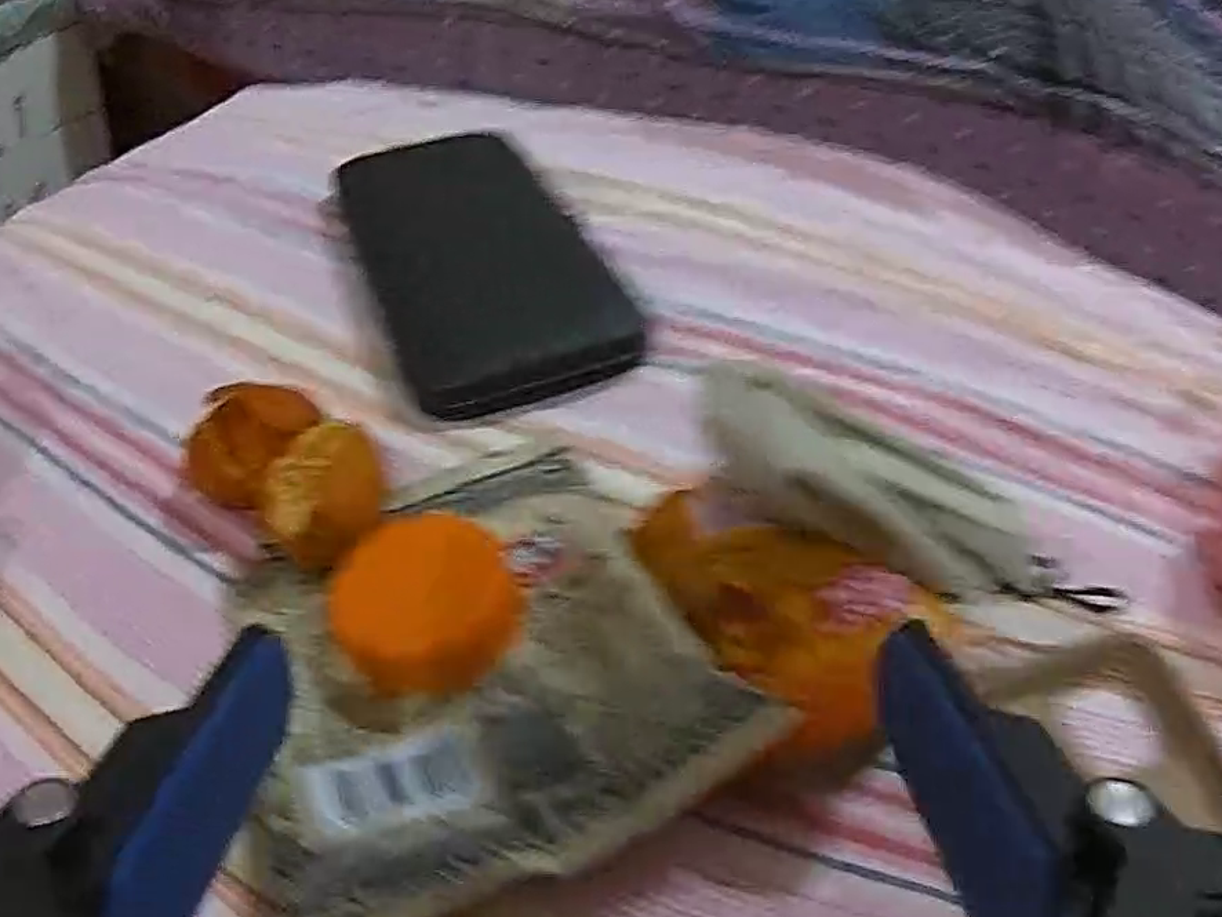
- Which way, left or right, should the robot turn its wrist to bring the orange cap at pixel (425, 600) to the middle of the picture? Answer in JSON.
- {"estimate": "left"}
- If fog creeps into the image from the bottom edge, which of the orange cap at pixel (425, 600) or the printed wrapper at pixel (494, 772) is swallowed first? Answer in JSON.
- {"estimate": "the printed wrapper"}
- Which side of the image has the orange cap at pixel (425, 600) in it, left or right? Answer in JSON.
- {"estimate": "left"}
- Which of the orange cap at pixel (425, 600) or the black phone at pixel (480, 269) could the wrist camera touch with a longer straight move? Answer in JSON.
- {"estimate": "the black phone"}
